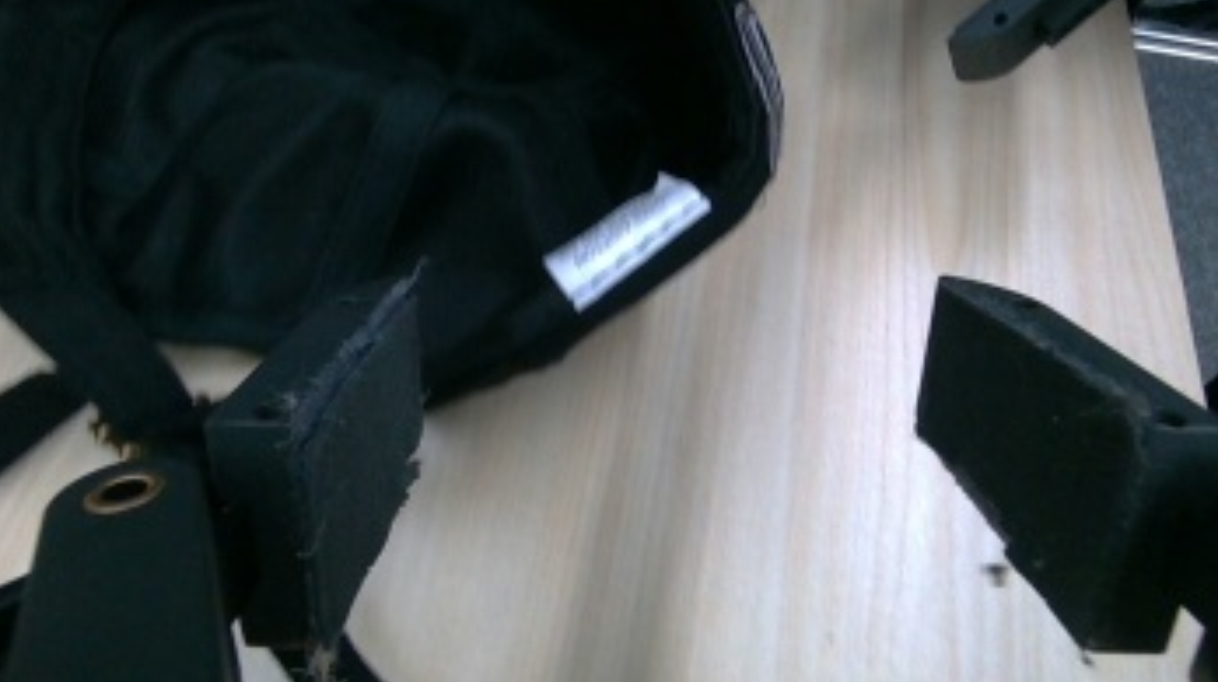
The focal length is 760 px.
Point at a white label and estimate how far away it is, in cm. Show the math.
Pixel: (614, 250)
Opposite edges: (560, 287), (690, 187)
Span in pixels = √((690 - 560)² + (287 - 187)²) = 164 px
True span ≈ 3.2 cm
Distance = focal length × true span / span in pixels = 760 × 3.2 / 164 = 14.8 cm
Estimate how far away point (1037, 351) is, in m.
0.079
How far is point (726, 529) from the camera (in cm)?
18.1
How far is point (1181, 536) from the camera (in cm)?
6.7
